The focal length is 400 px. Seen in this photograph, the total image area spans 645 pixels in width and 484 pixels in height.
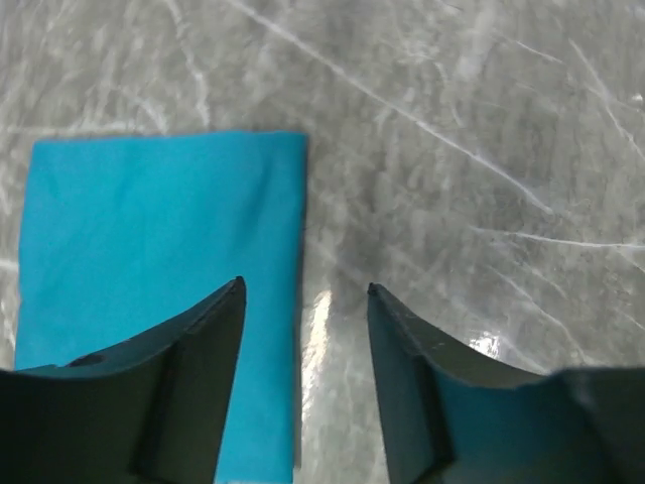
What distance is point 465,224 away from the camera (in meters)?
0.248

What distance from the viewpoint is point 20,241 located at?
0.295 metres

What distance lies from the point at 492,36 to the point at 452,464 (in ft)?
0.881

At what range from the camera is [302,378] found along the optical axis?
26.2 centimetres

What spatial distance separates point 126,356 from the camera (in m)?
0.077

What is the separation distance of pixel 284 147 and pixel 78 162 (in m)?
0.156

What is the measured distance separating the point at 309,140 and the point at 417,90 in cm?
7.8

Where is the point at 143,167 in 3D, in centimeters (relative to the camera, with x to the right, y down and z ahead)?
(-12.4, -5.4, 27.4)

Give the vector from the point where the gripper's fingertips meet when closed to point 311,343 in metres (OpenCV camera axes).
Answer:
(0.000, 0.048, 0.113)

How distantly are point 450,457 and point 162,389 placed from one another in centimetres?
5.3

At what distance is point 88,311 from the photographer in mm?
280

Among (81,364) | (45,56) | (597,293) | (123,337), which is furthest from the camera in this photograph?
(45,56)

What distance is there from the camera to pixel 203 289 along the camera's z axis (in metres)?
0.261

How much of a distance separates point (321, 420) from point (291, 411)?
0.072 feet

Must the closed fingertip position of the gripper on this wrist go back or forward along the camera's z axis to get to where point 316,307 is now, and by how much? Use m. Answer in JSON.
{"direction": "forward", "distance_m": 0.114}

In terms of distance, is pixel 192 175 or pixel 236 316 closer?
pixel 236 316

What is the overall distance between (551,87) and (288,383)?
0.249 meters

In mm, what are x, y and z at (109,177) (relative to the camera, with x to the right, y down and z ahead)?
(-151, -48, 280)

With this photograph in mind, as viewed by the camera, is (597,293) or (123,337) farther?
(123,337)

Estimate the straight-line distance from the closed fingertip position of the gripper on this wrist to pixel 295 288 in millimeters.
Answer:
111

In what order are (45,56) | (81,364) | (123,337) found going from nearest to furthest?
(81,364) → (123,337) → (45,56)

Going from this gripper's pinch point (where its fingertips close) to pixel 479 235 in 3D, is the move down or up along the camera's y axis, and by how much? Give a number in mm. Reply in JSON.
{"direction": "up", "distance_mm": 23}

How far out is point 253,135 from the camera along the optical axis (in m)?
0.258

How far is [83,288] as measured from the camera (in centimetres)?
28.1

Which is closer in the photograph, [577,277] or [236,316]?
[236,316]

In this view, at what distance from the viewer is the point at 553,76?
0.798 ft

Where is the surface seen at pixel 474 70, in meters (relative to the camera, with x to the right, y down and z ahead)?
(0.099, -0.112, 0.252)
